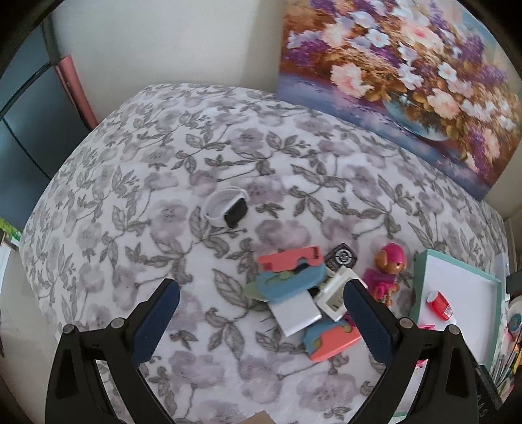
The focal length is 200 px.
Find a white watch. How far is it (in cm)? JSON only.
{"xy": [225, 208], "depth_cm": 23.4}
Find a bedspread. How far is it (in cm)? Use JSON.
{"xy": [116, 222], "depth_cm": 26.0}
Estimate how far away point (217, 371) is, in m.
0.176
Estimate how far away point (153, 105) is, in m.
0.423
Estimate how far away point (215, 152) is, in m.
0.319
